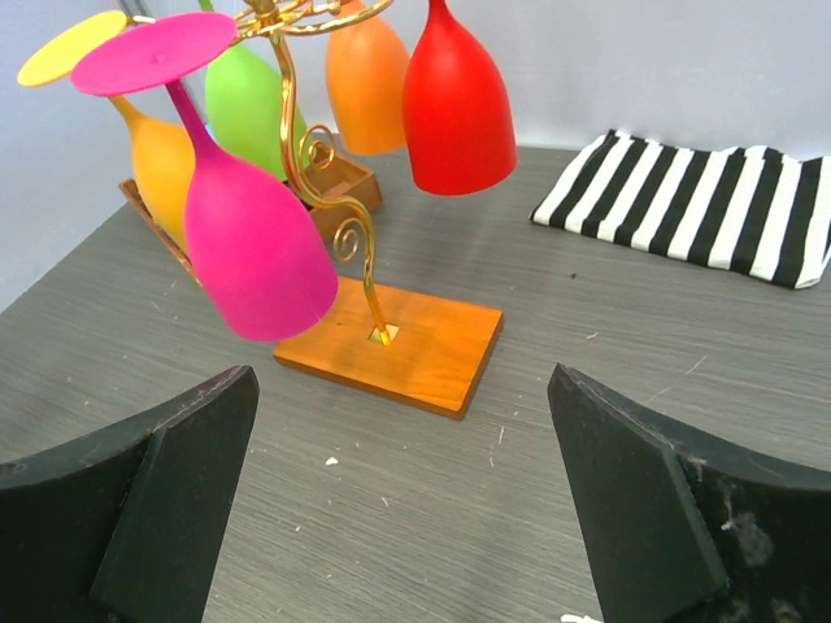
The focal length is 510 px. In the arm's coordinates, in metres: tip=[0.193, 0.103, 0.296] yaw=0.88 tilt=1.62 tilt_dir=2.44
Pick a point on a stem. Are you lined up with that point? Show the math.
Stem: pixel (318, 200)
Spot straight below the gripper: (488, 613)
Error right in the image ≈ -0.085 m
Error up in the image ≈ 0.235 m
Image right, in the arm's axes = (cos(yaw), sin(yaw)) = (cos(0.88), sin(0.88)) = (0.637, 0.771)
Image up, in the arm's axes = (-sin(yaw), cos(yaw)) = (-0.771, 0.637)
Move = error right × image right + error up × image up = -0.085 × (0.637, 0.771) + 0.235 × (-0.771, 0.637) = (-0.235, 0.084) m
Target = tip + move = (0.193, 0.103) + (-0.235, 0.084) = (-0.042, 0.187) m
Distance to move = √((-0.235)² + 0.084²) = 0.250 m
Lined up (within 0.02 m)? 0.250 ≥ 0.02, so no
